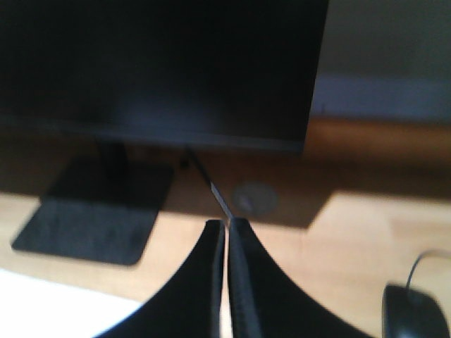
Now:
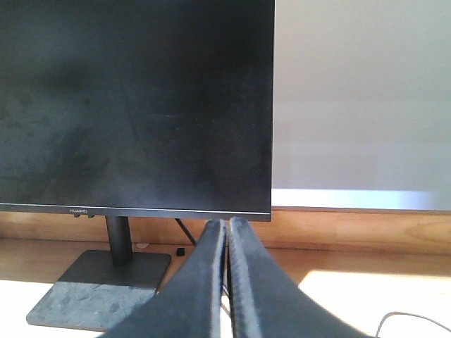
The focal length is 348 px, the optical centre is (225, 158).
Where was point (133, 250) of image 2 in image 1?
[129, 159]
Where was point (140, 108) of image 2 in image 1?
out of view
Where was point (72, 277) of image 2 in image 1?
[60, 195]
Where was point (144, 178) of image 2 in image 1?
[132, 91]
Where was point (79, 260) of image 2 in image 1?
[68, 173]
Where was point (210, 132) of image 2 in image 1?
[225, 27]
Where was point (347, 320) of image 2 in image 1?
[377, 257]
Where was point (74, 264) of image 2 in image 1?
[62, 178]
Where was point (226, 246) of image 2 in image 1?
on the gripper
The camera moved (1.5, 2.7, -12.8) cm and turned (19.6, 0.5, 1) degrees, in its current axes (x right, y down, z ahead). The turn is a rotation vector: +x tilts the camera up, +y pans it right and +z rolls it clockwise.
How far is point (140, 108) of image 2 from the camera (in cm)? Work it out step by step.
In image 1: out of view, so can't triangulate
Depth by eye: about 43.8 cm
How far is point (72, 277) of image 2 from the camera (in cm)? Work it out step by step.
In image 1: (60, 195)
Lens distortion: small
With the camera's turn undone = (60, 195) rotated by (-19.6, -0.5, -1) degrees = (40, 329)
Parallax in y = 329 - 277 = 52 px
Pixels from centre = 329 - 158 = 171 px
Depth = (focal length * move down - pixels from centre * move ahead) / parallax = (348 * 2.7 - 171 * (-12.8)) / 52 = (939.6 - (-2188.8)) / 52 = 3128.4 / 52 = 60.2 cm
